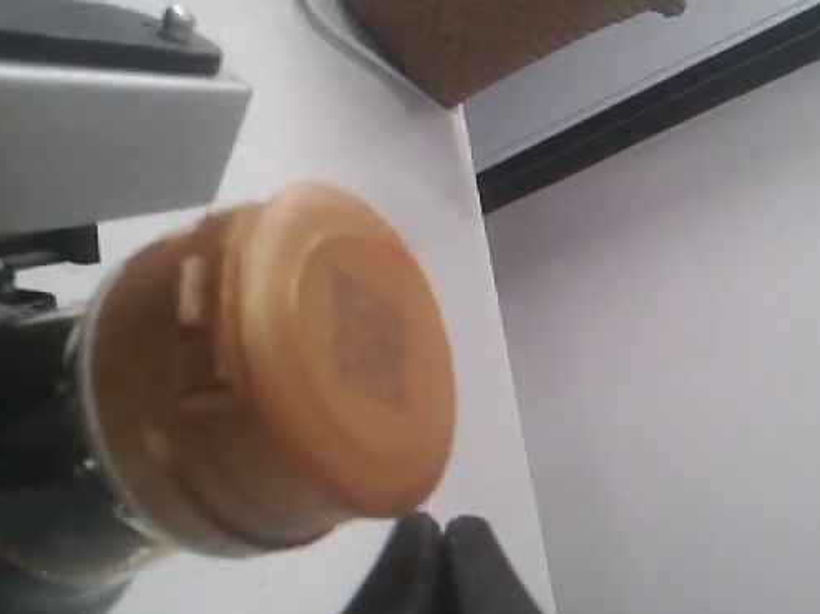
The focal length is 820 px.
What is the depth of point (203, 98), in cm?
13.6
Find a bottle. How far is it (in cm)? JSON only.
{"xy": [248, 397], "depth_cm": 8.0}
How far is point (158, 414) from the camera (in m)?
0.085
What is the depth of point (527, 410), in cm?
131.0
